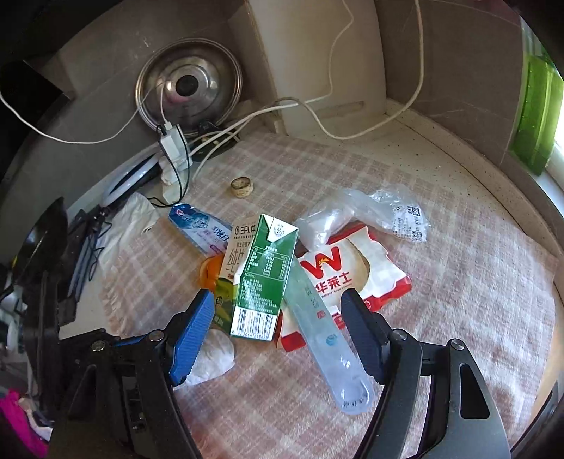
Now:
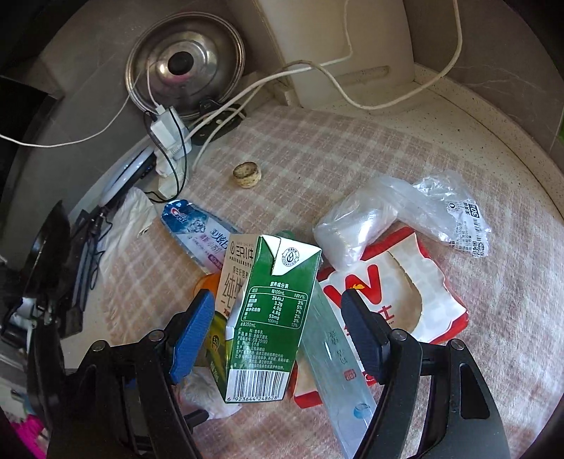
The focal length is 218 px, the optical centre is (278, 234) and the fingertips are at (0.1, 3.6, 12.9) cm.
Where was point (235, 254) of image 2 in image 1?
[239, 233]
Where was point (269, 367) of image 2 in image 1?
[262, 310]
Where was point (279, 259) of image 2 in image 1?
[272, 231]
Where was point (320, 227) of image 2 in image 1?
[298, 221]
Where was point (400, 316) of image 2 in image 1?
[356, 280]
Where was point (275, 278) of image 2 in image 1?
[269, 243]
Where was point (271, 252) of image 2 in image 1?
[267, 225]
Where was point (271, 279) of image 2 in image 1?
[266, 243]
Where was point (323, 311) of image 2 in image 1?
[301, 274]
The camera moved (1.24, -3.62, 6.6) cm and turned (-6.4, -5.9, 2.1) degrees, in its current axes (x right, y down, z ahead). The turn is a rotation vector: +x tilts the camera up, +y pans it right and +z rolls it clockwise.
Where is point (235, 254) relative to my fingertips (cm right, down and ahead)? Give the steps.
Same point in image 1: (239, 233)
Lens distortion: small
Corrected for the turn = (239, 233) rotated by (6.4, 5.9, -2.1) degrees = (261, 210)
Disparity in y = 210 − 254 = -44 px
Pixels from centre = 210 − 234 = -24 px
Depth = (focal length × move down − pixels from centre × move ahead) ÷ disparity = (218 × (-3.62) − (-24) × 6.6) ÷ (-44) = (-789.16 − (-158.4)) ÷ (-44) = -630.76 ÷ (-44) = 14.3 cm
Right of the camera = (x − centre x) × depth ÷ focal length = (235 − 278) × 14.3 ÷ 218 = -2.8 cm
Down from the camera = (y − centre y) × depth ÷ focal length = (254 − 234) × 14.3 ÷ 218 = 1.3 cm
From the fingertips = (right, down, depth) − fingertips = (-2.8, 1.3, 14.3) − (0.1, 3.6, 12.9) = (-2.9, -2.3, 1.4) cm
Between the fingers? no
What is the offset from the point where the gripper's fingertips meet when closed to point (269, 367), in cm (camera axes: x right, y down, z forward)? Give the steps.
Same point in image 1: (262, 310)
Lens distortion: too large to triangulate
Depth by eye ≈ 11.1 cm
Right of the camera ≈ -0.5 cm
Down from the camera ≈ 7.8 cm
From the fingertips = (right, down, depth) − fingertips = (-0.5, 7.8, 11.1) − (0.1, 3.6, 12.9) = (-0.6, 4.2, -1.8) cm
Between the fingers? no
